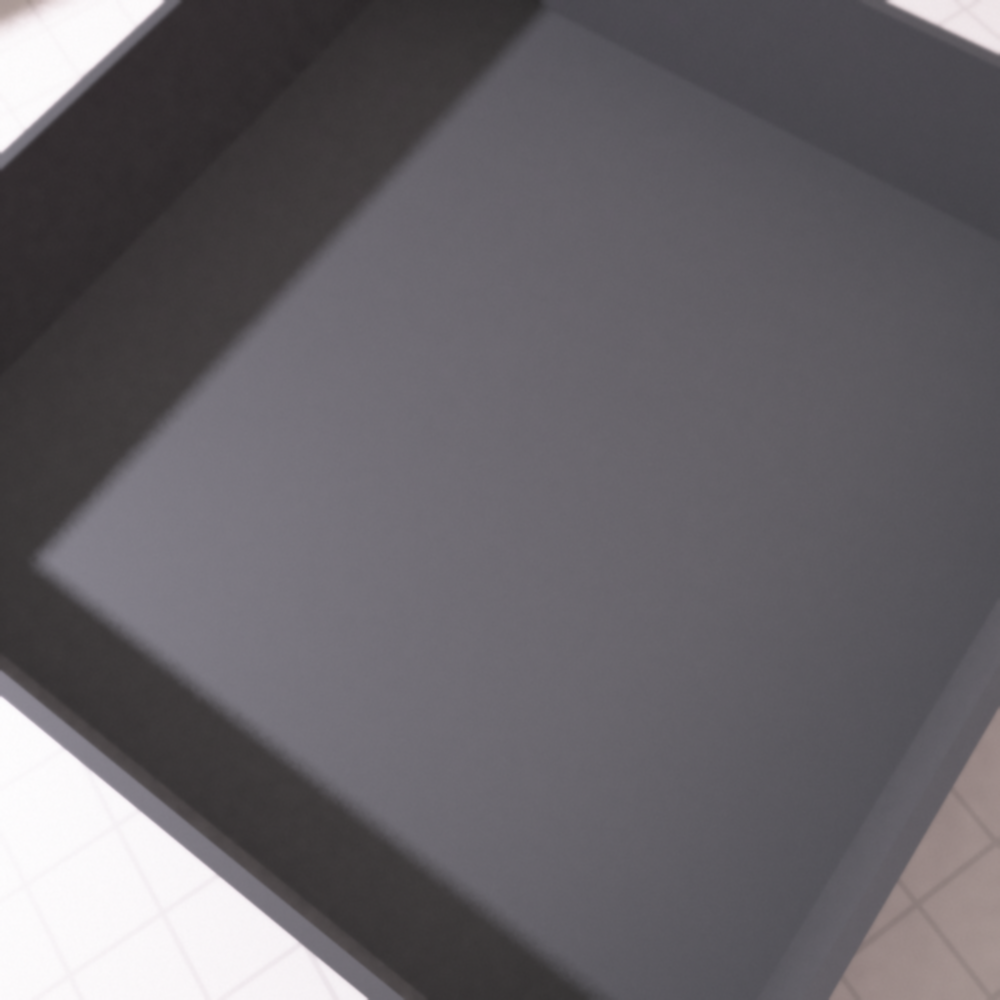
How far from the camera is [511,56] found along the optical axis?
306 mm

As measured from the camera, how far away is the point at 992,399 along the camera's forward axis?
26.2 cm

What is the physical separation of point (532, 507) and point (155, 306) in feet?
0.34

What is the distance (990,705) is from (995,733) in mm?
52

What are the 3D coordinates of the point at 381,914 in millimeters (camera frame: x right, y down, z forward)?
(-22, 77, 225)

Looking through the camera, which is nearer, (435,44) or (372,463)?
(372,463)

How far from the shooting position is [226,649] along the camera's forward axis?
24.7 centimetres

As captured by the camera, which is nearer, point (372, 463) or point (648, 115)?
point (372, 463)

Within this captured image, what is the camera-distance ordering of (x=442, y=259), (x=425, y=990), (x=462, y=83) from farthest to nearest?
(x=462, y=83)
(x=442, y=259)
(x=425, y=990)

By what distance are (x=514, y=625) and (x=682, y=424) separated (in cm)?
5.8

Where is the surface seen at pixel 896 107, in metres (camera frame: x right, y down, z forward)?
(0.088, -0.087, 0.266)

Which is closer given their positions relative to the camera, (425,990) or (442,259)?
(425,990)

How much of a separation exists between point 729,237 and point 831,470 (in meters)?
0.06

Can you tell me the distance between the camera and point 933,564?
0.25m

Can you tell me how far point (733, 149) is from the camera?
292 mm

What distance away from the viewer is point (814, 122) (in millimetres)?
285

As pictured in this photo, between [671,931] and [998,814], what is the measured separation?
0.07 m

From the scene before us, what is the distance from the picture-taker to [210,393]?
0.27m

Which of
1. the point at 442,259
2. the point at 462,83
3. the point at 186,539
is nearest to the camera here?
the point at 186,539

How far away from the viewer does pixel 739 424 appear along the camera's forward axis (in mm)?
262

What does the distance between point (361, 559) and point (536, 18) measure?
6.05 inches

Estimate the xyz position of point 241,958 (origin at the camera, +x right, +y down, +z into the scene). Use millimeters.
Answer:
(-49, 86, 226)

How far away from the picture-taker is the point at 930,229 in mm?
280
